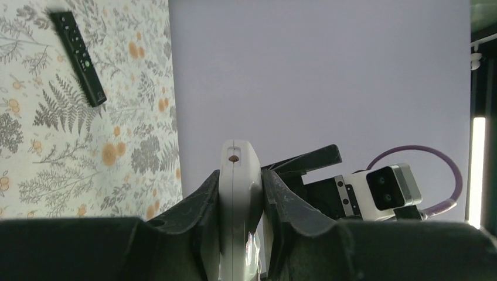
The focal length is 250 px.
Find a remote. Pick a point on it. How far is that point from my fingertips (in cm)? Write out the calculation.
Where the fingertips would meet: pixel (245, 174), depth ≈ 14.9 cm
Remote: pixel (63, 17), depth ≈ 38.0 cm
Forward = object depth − fingertip depth = 38.0 − 14.9 = 23.1 cm
Right of the fingertips ≈ -28.3 cm
Down from the fingertips ≈ -21.0 cm
Straight-line distance = √(forward² + right² + down²) = √(23.1² + (-28.3)² + (-21.0)²) = 42.1 cm
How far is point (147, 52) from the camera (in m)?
0.666
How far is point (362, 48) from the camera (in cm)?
80.2
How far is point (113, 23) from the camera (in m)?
0.525
